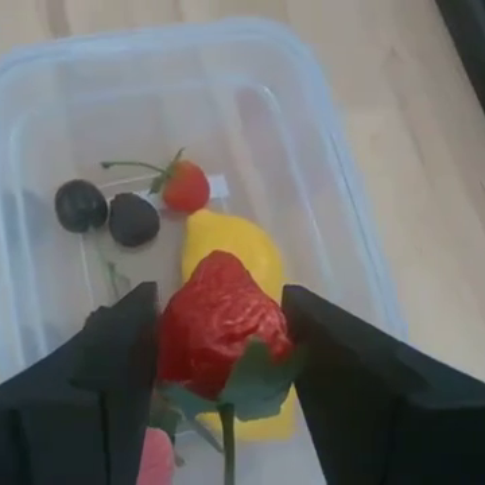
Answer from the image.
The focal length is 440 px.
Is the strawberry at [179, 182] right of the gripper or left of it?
left

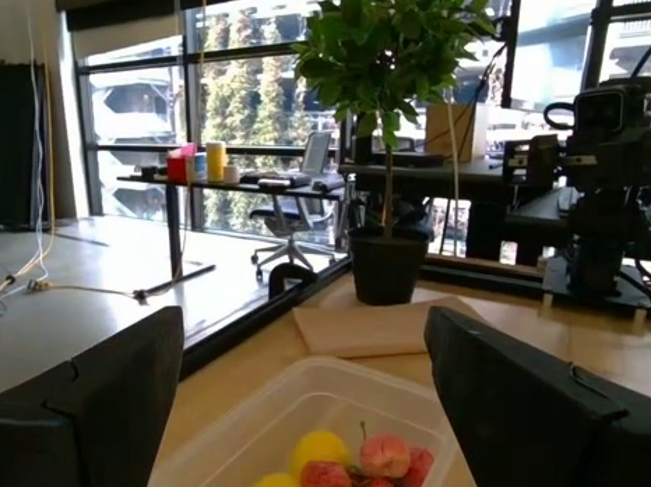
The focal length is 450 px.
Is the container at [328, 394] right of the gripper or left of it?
right

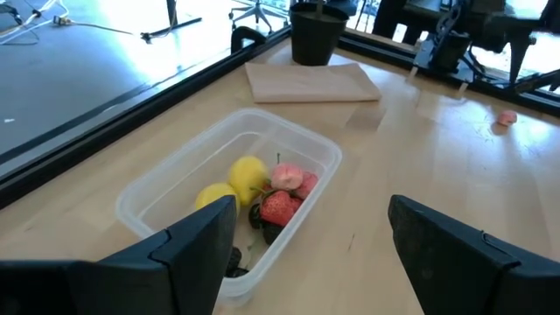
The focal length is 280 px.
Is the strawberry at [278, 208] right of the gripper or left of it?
left

